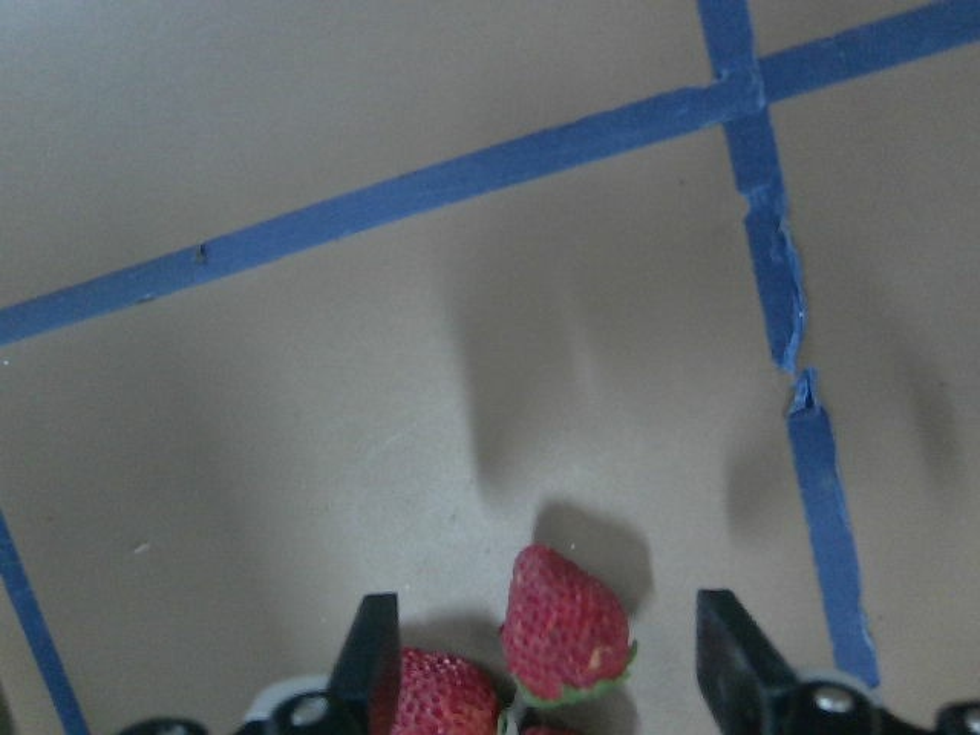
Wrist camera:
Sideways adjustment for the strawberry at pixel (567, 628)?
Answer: Right: 0.2 in.
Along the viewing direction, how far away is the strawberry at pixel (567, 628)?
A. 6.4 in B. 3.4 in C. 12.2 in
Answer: A
